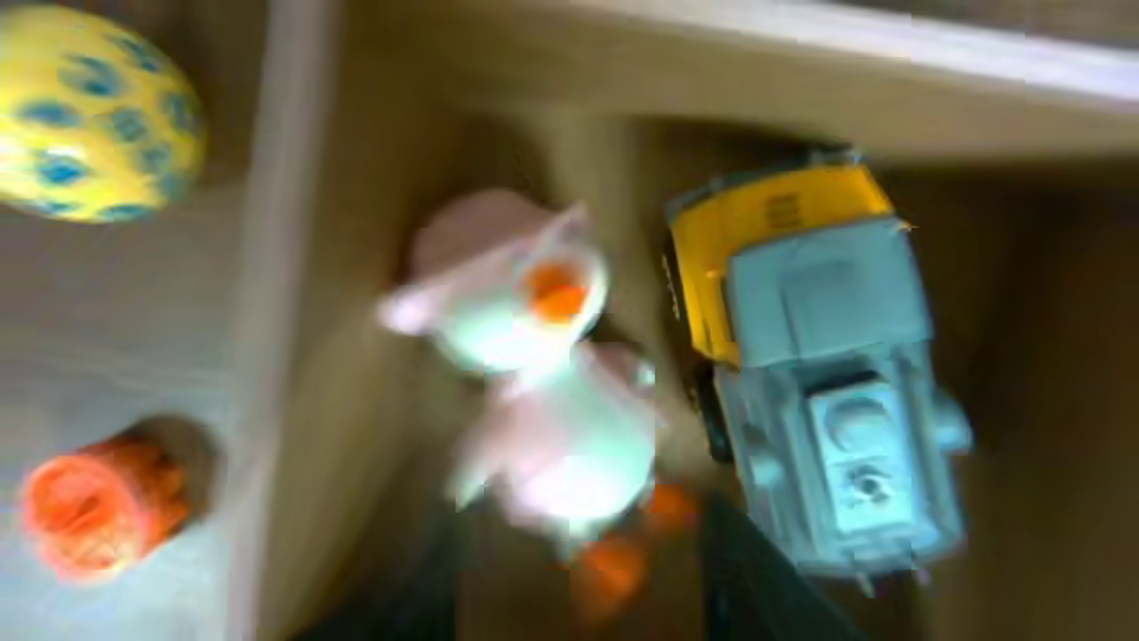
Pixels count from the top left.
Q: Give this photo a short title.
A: Toys in and beside a wooden box
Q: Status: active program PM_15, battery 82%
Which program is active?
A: The active program is PM_15.
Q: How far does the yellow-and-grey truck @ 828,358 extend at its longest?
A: Looks like 4.0 inches.
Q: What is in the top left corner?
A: It is a rounded yellow object with blue markings.
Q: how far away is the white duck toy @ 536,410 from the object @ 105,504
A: That's roughly 7.2 inches.
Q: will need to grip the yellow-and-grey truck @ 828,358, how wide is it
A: Maybe 2.5 inches.
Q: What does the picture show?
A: A wooden compartment holds a white duck-like toy in a pink hat and a yellow-and-grey toy vehicle, with a patterned yellow object and an orange object outside it on the left.
